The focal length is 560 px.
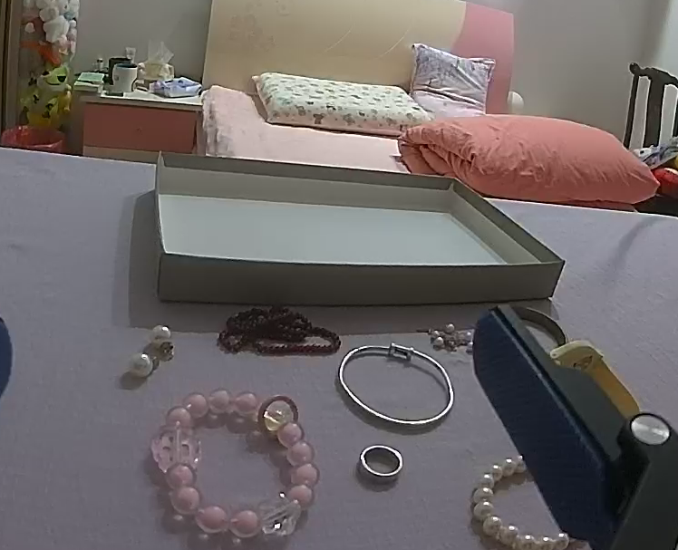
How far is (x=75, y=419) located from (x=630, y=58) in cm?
347.7

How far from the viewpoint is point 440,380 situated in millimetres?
340

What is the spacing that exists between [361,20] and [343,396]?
2.256 metres

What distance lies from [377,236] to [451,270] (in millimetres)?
123

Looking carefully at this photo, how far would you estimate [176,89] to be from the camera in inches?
78.65

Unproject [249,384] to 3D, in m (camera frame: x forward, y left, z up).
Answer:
(0.300, 0.047, -0.061)

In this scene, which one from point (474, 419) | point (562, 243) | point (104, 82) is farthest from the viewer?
point (104, 82)

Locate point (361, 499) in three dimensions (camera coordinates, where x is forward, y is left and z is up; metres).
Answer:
(0.246, -0.013, -0.106)

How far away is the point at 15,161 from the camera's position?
1.608 ft

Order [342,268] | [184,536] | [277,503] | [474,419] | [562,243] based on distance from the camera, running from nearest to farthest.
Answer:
1. [184,536]
2. [277,503]
3. [474,419]
4. [342,268]
5. [562,243]

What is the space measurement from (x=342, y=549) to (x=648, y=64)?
3.540 m

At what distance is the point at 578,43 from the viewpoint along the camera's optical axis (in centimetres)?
269.0

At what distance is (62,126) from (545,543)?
221.2cm

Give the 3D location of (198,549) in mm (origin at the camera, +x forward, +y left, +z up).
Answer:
(203, 51, -115)

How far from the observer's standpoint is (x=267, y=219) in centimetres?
50.1

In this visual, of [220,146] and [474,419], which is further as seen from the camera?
[220,146]

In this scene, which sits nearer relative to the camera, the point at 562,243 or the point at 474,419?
the point at 474,419

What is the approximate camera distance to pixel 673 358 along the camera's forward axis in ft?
1.319

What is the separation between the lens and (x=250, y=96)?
2.233 m

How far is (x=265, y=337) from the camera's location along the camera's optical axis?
1.119 feet

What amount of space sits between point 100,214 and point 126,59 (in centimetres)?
187.7

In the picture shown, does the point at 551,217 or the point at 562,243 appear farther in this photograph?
the point at 551,217

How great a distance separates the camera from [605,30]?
106.56 inches
